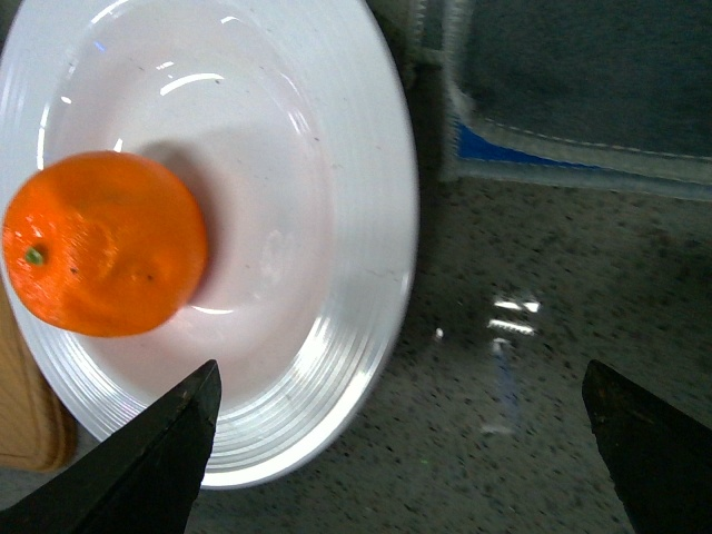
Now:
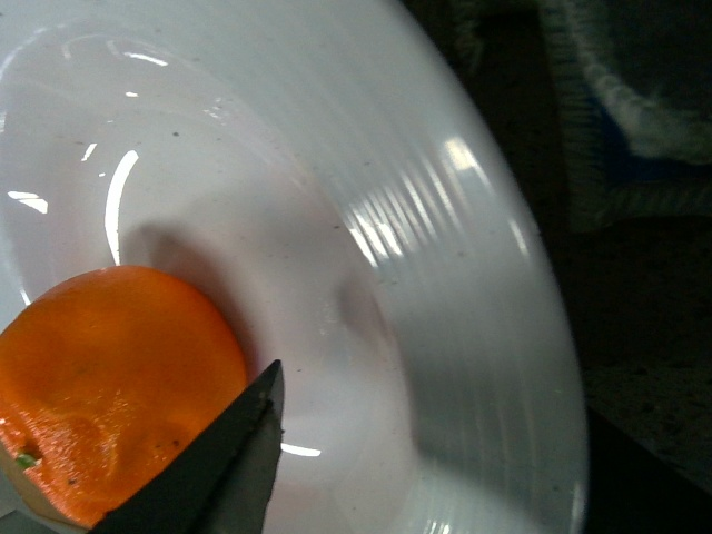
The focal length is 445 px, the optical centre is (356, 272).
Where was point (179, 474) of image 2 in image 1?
on the gripper
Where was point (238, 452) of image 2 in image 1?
on the gripper
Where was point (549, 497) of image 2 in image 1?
on the gripper
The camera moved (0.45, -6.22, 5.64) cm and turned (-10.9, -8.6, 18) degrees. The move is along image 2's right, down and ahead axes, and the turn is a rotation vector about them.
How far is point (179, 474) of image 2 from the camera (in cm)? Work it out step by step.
Same point in image 1: it moves with the camera, so can't triangulate
Depth: about 6.7 cm
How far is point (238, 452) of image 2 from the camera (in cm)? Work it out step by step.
Same point in image 1: it moves with the camera, so can't triangulate
Depth: about 7.3 cm
